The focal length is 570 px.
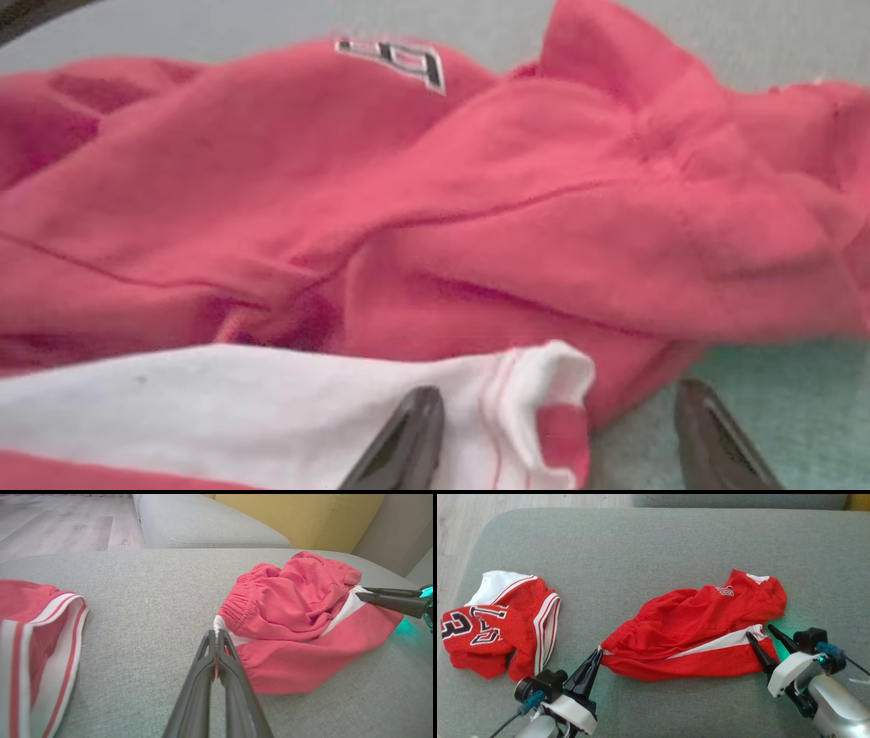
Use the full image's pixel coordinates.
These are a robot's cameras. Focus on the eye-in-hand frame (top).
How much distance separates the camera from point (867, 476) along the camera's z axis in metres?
0.10

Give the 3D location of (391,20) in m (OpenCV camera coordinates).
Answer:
(-0.021, -0.122, 0.357)

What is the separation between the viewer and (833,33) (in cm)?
22.5

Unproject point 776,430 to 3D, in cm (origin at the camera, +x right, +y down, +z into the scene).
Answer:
(7.4, 3.9, 11.1)

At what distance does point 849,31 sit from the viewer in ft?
0.73

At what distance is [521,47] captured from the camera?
0.29 metres

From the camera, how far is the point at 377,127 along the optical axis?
157mm

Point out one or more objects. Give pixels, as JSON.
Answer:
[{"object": "garment", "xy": [388, 207]}]

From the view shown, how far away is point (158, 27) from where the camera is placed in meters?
0.45

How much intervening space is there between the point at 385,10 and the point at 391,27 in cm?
3.3

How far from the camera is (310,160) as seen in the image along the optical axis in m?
0.16

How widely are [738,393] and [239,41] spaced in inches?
13.76

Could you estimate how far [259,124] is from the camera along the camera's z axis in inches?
6.11
